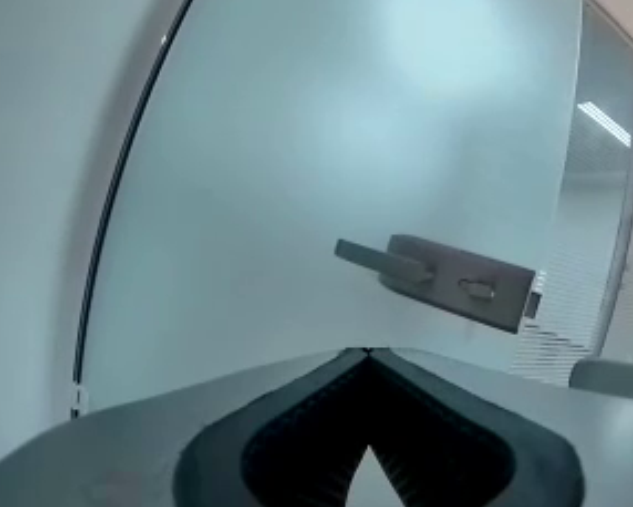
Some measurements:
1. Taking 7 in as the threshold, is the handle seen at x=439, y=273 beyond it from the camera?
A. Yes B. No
A
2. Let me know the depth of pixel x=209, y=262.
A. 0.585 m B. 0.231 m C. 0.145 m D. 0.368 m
A
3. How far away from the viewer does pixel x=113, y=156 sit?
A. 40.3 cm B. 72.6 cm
B
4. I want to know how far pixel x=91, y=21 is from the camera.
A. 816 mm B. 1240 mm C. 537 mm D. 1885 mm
C
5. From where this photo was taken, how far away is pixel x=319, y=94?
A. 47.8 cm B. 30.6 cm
A
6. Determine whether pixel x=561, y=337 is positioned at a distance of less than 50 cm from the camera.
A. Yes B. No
B
